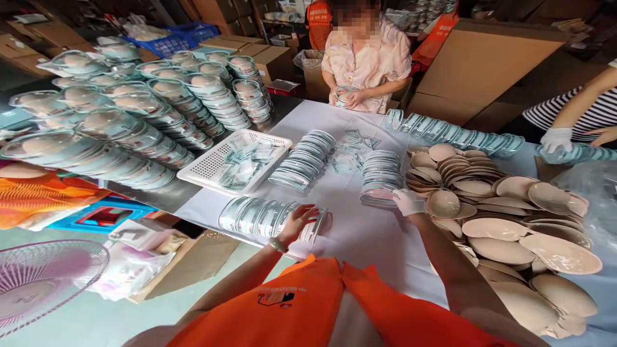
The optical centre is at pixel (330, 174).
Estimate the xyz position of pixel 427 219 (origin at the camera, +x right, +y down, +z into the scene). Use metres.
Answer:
(0.266, 0.165, 0.421)

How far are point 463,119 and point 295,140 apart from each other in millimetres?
1747

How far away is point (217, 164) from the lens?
0.73 metres

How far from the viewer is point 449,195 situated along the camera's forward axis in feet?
1.90

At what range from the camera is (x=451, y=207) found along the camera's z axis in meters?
0.56

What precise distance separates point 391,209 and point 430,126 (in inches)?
24.66

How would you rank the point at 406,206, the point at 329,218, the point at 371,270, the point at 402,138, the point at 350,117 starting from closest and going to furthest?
1. the point at 371,270
2. the point at 406,206
3. the point at 329,218
4. the point at 402,138
5. the point at 350,117

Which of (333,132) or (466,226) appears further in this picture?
(333,132)

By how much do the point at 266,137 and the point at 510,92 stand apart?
6.562 feet

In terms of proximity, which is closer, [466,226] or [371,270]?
[371,270]

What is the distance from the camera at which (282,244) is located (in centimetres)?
35.3

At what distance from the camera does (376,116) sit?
40.48 inches

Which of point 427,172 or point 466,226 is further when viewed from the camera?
point 427,172

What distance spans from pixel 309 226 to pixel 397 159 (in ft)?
1.70

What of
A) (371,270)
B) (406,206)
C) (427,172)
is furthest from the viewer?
(427,172)

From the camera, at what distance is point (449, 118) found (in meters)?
1.55

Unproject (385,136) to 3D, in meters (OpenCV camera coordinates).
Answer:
(0.322, -0.307, 0.916)

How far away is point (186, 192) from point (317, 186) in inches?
25.03

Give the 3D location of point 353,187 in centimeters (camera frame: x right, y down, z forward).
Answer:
(10.0, 7.4, 69.5)

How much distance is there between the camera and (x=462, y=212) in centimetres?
52.9

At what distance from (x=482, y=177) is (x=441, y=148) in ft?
0.78

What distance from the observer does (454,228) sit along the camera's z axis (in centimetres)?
56.6

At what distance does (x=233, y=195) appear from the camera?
0.58 meters
